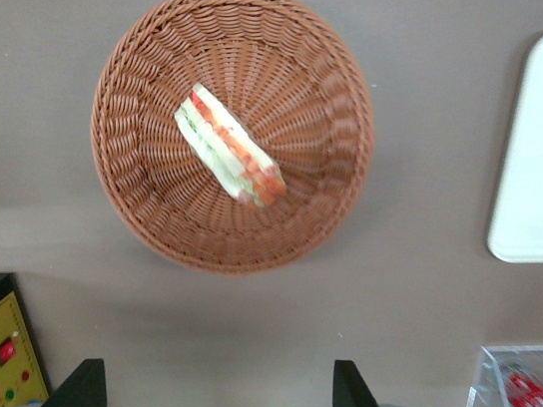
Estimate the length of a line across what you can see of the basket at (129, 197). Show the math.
Physical size ≈ 29.4 cm
Opposite edges: (91, 136), (372, 136)
Apparent size = 372 - 91 = 281 px
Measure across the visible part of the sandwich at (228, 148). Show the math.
Physical size ≈ 5.2 cm
Opposite edges: (207, 167), (247, 132)
Apparent size = √((247 - 207)² + (167 - 132)²) = 53 px
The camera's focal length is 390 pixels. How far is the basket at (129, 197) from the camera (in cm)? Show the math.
Distance from the camera = focal length · physical size / apparent size = 390 · 29.4 / 281 = 40.8 cm
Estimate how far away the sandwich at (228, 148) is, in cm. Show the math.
Distance from the camera = focal length · physical size / apparent size = 390 · 5.2 / 53 = 38.3 cm
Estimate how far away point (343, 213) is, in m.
0.414
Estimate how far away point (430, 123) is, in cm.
44.2
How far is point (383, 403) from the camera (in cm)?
58.4
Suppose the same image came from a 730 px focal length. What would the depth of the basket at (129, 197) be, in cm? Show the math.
Distance from the camera = focal length · physical size / apparent size = 730 · 29.4 / 281 = 76.4 cm
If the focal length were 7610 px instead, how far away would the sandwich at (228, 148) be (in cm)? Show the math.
Distance from the camera = focal length · physical size / apparent size = 7610 · 5.2 / 53 = 746.6 cm
